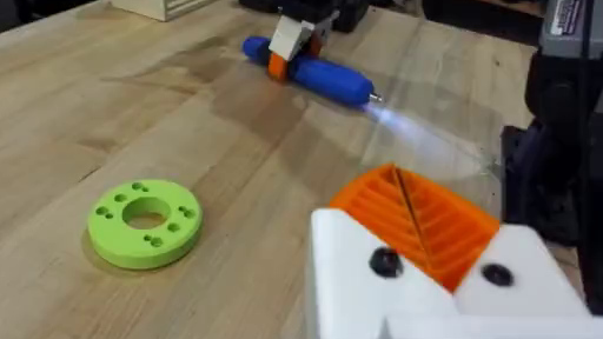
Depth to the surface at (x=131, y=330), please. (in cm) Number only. 29.1
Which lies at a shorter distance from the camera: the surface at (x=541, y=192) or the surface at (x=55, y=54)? surface at (x=541, y=192)
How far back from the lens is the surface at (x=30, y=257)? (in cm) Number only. 32.3
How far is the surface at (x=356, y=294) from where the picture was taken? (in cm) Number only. 10.1
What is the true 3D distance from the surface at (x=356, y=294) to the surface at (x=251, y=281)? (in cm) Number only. 24.9
